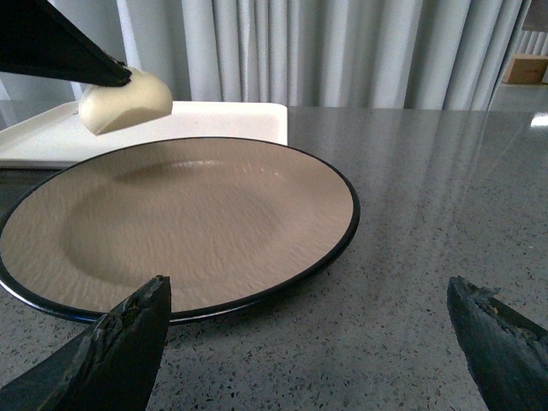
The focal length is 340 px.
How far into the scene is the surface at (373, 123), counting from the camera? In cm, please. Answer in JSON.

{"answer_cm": 56.6}

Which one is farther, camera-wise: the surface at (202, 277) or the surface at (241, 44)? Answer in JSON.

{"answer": "surface at (241, 44)"}

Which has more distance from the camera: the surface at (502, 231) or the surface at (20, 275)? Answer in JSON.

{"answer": "surface at (502, 231)"}

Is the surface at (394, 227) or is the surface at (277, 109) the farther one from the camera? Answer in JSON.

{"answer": "surface at (277, 109)"}

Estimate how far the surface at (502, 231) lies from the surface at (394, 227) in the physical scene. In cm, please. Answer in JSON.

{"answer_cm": 9.0}

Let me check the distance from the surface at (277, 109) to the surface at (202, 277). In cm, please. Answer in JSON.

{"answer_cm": 43.0}

